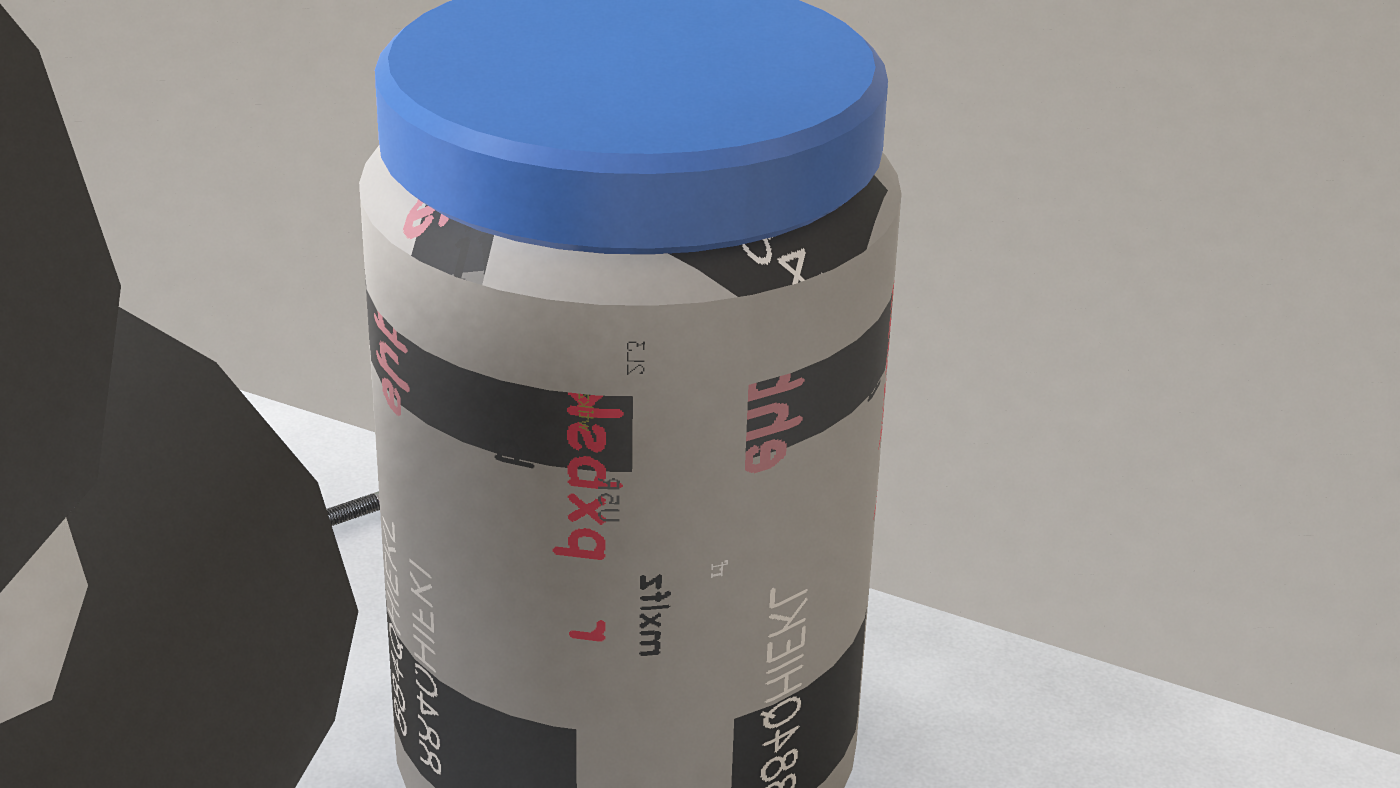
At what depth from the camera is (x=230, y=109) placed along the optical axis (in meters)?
2.772

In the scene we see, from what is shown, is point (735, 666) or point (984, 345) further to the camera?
point (984, 345)

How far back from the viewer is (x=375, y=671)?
393 millimetres

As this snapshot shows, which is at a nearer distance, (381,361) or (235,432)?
(235,432)

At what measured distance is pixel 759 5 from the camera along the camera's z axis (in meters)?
0.326

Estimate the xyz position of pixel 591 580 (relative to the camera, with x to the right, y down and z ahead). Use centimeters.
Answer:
(-1.6, 2.7, 30.5)

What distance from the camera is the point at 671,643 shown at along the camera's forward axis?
31.1 centimetres

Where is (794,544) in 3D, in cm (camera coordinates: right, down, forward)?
(1.4, 2.3, 31.3)

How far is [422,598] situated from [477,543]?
21 mm

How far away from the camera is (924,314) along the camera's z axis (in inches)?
91.51

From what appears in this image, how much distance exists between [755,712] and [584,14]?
11.1cm

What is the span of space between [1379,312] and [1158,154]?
45.9 cm

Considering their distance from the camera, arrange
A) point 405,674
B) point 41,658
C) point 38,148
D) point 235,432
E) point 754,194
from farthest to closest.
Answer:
1. point 405,674
2. point 754,194
3. point 235,432
4. point 41,658
5. point 38,148

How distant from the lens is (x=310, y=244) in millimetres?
2435

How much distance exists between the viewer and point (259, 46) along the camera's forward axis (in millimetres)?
2970

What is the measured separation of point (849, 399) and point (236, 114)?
2558 mm

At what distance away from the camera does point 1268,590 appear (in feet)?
6.188

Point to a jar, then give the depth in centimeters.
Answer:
[628, 388], 28.8 centimeters
